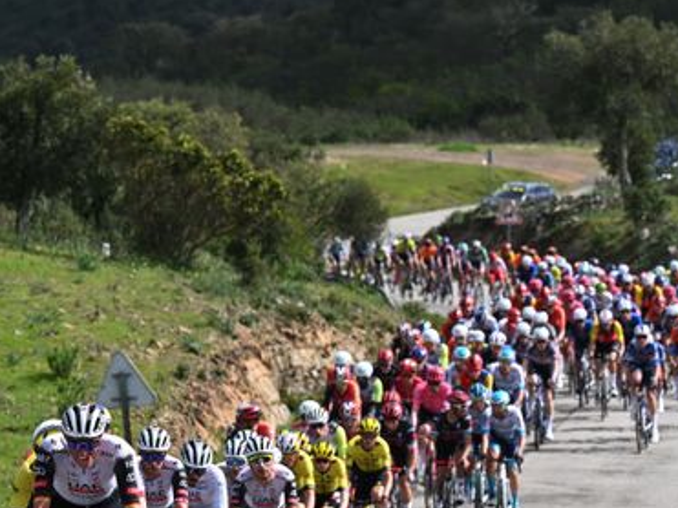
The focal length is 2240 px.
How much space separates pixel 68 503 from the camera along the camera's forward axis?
13367 millimetres

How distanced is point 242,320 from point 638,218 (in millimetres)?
33287

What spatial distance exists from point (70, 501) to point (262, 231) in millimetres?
40764

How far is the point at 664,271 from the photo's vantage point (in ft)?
140

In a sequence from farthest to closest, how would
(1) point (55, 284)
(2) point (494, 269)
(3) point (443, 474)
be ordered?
(2) point (494, 269)
(1) point (55, 284)
(3) point (443, 474)

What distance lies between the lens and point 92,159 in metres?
57.1

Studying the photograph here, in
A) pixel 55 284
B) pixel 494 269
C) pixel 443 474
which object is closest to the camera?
pixel 443 474

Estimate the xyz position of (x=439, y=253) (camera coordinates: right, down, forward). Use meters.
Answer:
(2.56, -0.02, 57.64)

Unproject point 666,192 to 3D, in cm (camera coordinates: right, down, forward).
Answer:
(1092, -205, 7588)

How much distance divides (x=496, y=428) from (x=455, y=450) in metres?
0.59

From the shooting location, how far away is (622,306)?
3721cm

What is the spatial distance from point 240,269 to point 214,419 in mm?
16780

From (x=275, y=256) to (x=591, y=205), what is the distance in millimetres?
24997

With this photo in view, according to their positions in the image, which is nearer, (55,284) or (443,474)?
(443,474)

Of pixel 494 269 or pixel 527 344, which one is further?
pixel 494 269

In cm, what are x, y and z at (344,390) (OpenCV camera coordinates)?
(6, 151, 2483)

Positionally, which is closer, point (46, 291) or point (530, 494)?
point (530, 494)

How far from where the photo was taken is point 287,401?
3943 cm

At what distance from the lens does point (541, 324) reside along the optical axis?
3343 cm

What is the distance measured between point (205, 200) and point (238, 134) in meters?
20.4

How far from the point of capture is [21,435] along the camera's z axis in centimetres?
3116

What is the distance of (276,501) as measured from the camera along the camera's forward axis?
1820 centimetres

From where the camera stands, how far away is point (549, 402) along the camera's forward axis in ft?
115
